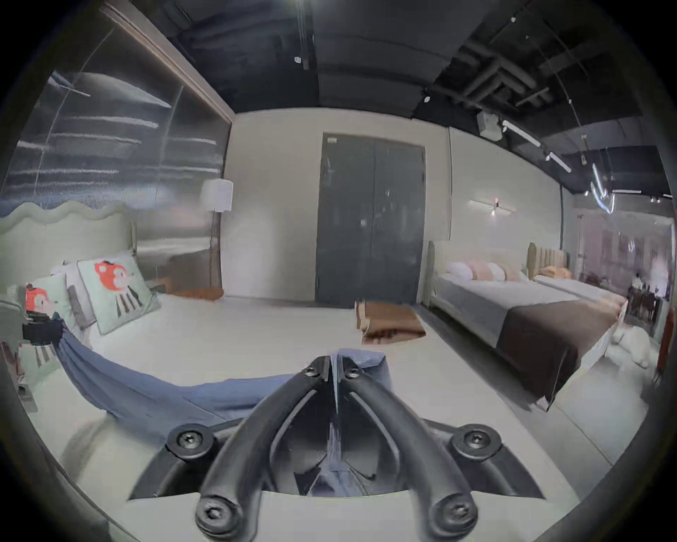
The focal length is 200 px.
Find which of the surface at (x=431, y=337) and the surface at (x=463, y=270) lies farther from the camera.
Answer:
surface at (x=463, y=270)
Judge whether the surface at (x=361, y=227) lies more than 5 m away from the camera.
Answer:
nope
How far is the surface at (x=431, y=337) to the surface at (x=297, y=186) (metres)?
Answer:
2.36
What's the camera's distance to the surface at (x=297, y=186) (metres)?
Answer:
2.43
